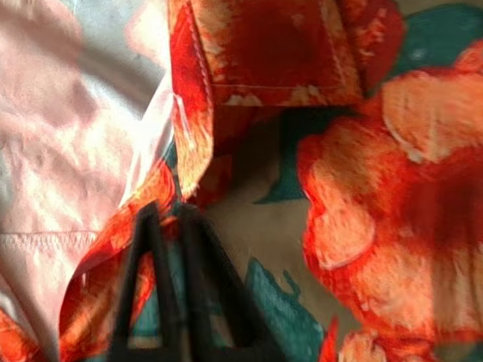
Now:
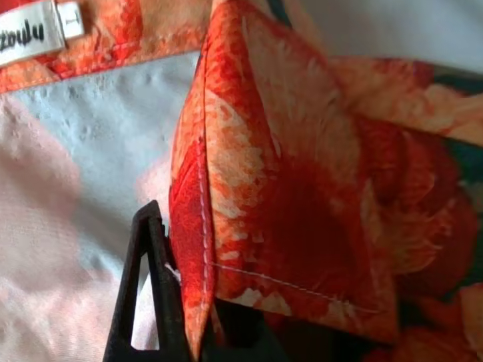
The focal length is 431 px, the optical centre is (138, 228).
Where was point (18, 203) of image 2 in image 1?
[38, 56]
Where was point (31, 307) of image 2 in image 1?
[59, 138]
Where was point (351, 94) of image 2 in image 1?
out of view
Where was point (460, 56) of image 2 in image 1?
out of view
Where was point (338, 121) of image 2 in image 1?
out of view
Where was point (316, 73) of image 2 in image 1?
out of view
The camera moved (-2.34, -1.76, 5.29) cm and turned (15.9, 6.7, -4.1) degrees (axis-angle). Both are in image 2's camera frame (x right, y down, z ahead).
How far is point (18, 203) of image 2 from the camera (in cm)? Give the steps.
Same point in image 1: (38, 56)
Lens distortion: small
Corrected for the turn = (38, 56) rotated by (-15.9, -6.7, 4.1) degrees = (0, 173)
Shift in y = 173 - 203 = -30 px
Pixels from centre = 173 - 228 = -55 px
Depth = (focal length * move down - pixels from centre * move ahead) / shift = (431 * (-1.76) - (-55) * 5.29) / (-30) = (-758.56 - (-290.95)) / (-30) = -467.61 / (-30) = 15.6 cm
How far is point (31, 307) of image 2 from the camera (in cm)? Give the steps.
Same point in image 1: (59, 138)
Lens distortion: small
Corrected for the turn = (59, 138) rotated by (-15.9, -6.7, 4.1) degrees = (10, 251)
Shift in y = 251 - 307 = -56 px
Pixels from centre = 251 - 228 = 23 px
Depth = (focal length * move down - pixels from centre * move ahead) / shift = (431 * (-1.76) - 23 * 5.29) / (-56) = (-758.56 - 121.67) / (-56) = -880.23 / (-56) = 15.7 cm
